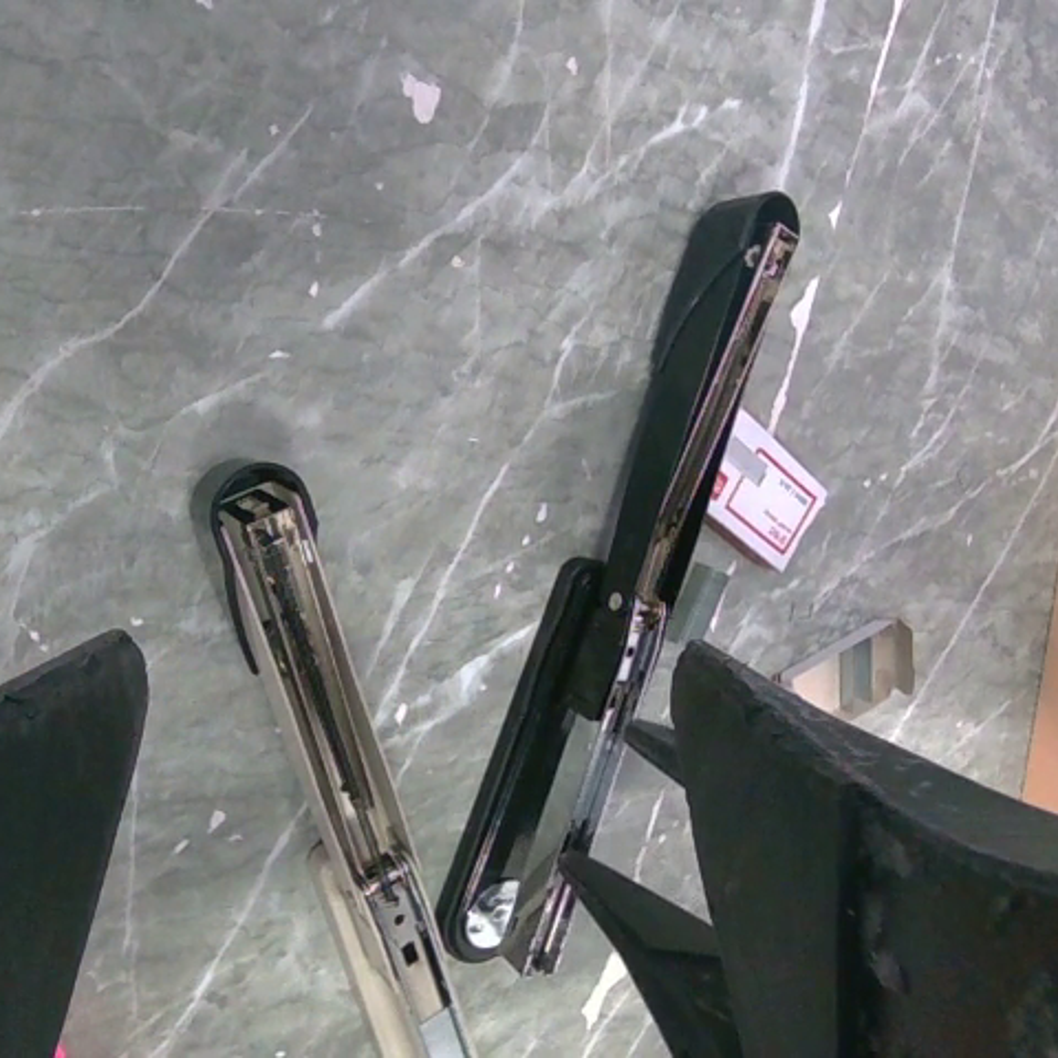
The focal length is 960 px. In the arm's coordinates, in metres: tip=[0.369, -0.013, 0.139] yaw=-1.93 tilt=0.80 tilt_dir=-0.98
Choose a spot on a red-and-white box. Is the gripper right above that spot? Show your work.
Red-and-white box: pixel (765, 490)
Where the gripper would land: (174, 486)
Offset right in the image ≈ 0.220 m
Offset up in the image ≈ -0.023 m
Image right, in the arm's axes = (cos(yaw), sin(yaw)) = (cos(-1.93), sin(-1.93)) = (-0.352, -0.936)
Image up, in the arm's axes = (-sin(yaw), cos(yaw)) = (0.936, -0.352)
Move = offset right * image right + offset up * image up = 0.220 * (-0.352, -0.936) + (-0.023) * (0.936, -0.352) = (-0.099, -0.198) m
New position = tip + move = (0.369, -0.013) + (-0.099, -0.198) = (0.270, -0.211) m
Distance to move = sqrt((-0.099)^2 + (-0.198)^2) = 0.221 m
Lined up (within 0.02 m)? 0.221 >= 0.02, so no
